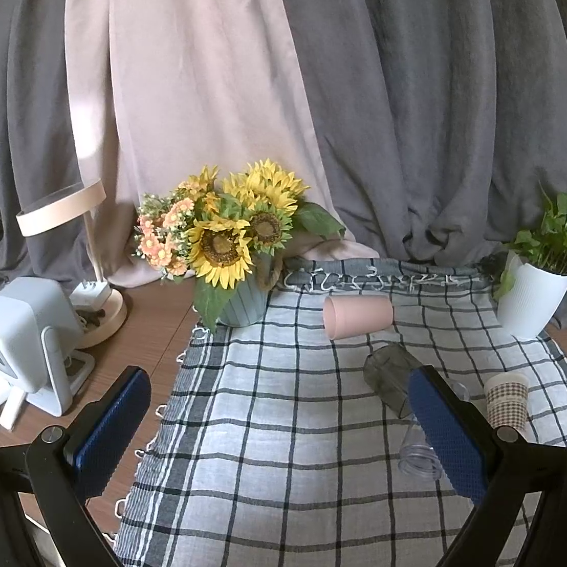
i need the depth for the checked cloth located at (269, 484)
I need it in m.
~0.313 m
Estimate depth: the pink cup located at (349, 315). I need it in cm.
~50.1 cm
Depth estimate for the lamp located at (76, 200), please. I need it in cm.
~41.0 cm
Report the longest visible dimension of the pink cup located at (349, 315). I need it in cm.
~12.1 cm
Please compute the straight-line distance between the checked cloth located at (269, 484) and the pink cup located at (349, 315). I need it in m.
~0.289 m
